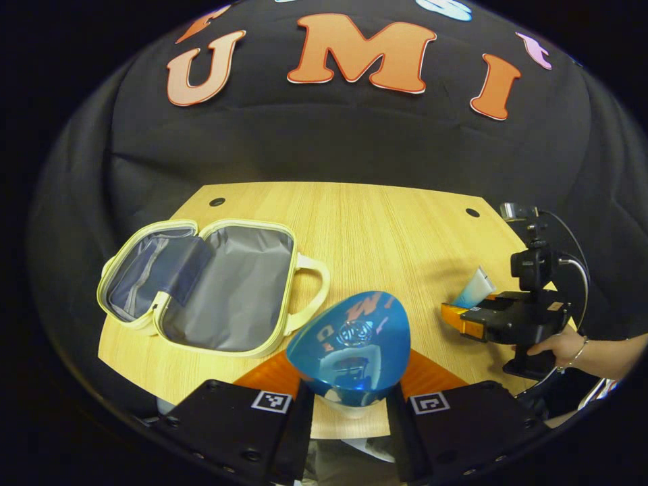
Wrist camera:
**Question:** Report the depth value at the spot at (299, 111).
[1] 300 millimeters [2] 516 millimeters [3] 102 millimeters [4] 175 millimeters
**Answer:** [2] 516 millimeters

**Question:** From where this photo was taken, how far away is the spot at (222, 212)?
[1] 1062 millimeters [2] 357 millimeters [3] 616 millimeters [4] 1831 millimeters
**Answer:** [3] 616 millimeters

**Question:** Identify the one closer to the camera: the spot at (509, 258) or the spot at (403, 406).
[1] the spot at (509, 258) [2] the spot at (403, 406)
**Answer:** [2] the spot at (403, 406)

